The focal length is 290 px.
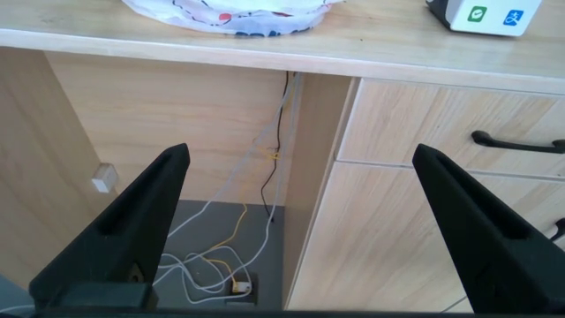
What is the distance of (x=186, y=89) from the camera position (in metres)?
0.913

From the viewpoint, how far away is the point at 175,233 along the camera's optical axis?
47.46 inches

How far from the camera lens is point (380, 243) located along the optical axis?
0.575m

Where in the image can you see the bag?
[229, 13]

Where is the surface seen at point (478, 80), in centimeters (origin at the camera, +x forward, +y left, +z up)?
(31.3, -21.0, 8.9)

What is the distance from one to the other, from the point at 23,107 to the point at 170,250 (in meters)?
0.666

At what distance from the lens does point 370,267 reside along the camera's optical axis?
0.654m

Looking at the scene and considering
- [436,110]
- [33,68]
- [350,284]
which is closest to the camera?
[436,110]

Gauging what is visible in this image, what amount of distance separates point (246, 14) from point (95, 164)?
3.486ft

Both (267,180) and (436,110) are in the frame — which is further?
(267,180)

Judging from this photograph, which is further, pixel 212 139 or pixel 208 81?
pixel 212 139

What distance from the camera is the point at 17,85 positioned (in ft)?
2.538

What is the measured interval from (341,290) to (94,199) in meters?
0.964

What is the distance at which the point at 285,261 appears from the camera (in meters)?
1.019

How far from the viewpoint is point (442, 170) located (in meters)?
0.112

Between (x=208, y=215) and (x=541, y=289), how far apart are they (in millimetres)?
1265

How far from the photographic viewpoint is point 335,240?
57.3 cm

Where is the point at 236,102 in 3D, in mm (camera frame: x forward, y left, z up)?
(937, 143, 198)
